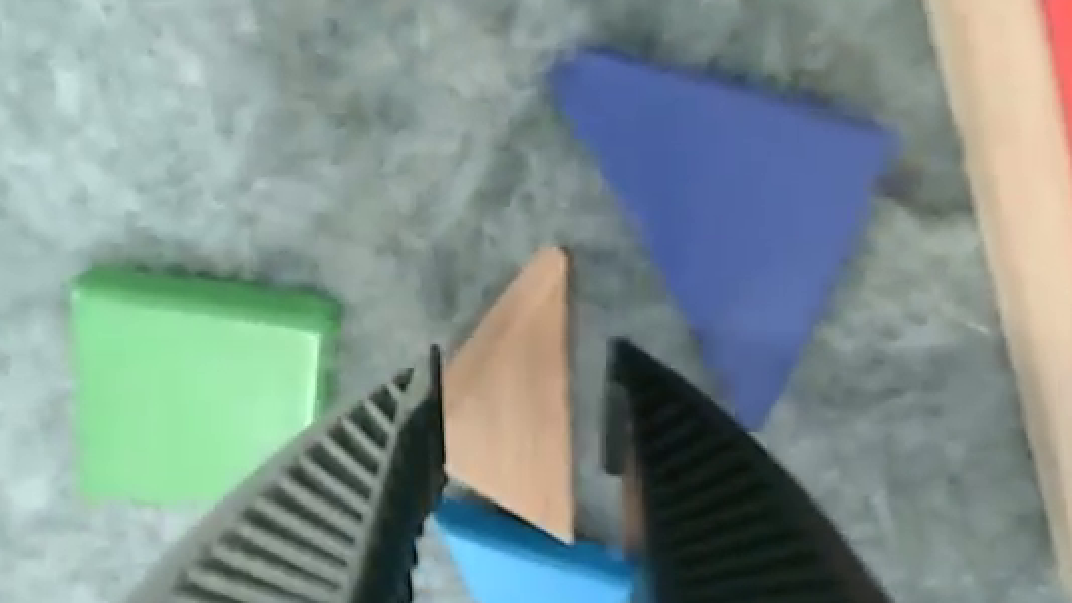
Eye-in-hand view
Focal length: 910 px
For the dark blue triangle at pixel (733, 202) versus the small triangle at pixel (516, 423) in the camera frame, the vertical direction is up.
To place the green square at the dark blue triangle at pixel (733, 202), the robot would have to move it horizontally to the right in the image.
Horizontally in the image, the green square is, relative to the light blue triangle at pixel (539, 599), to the left.
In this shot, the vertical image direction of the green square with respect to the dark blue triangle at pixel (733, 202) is down.
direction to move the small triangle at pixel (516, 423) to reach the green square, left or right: left
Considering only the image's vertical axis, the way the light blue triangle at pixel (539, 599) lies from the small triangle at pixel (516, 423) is down.
